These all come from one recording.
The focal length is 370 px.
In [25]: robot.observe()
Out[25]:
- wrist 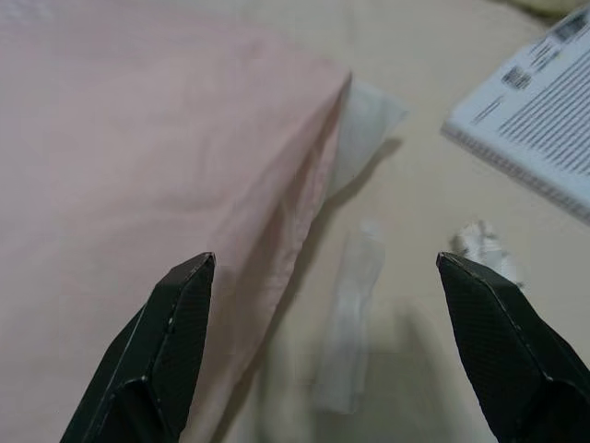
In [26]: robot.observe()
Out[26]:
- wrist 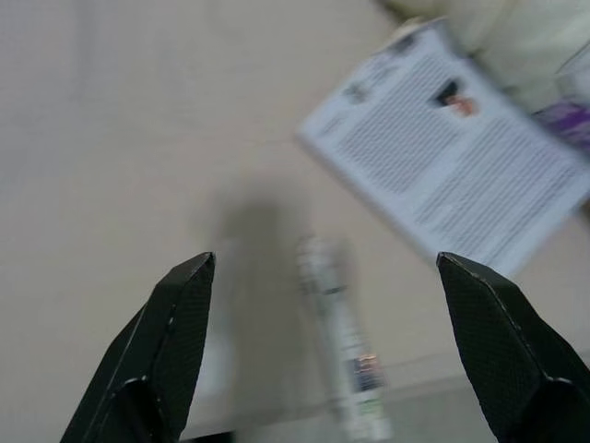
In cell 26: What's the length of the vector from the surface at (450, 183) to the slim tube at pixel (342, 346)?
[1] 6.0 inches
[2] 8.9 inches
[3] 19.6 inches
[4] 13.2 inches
[1] 6.0 inches
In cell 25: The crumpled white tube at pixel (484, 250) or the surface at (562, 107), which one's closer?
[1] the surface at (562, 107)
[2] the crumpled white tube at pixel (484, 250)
[2] the crumpled white tube at pixel (484, 250)
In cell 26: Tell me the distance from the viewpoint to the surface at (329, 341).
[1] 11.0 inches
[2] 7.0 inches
[1] 11.0 inches
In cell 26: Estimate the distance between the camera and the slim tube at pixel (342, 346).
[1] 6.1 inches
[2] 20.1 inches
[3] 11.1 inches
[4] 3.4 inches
[3] 11.1 inches
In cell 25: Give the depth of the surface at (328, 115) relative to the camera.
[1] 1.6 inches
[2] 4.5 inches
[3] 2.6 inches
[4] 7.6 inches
[4] 7.6 inches
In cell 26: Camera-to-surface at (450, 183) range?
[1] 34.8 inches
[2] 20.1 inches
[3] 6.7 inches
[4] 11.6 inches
[4] 11.6 inches
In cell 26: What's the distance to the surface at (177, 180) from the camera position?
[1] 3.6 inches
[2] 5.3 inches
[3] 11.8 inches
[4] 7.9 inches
[3] 11.8 inches
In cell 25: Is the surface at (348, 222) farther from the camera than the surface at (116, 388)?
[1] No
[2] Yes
[2] Yes
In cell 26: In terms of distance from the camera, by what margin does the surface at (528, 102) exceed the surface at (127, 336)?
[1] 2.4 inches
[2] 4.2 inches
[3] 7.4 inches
[3] 7.4 inches
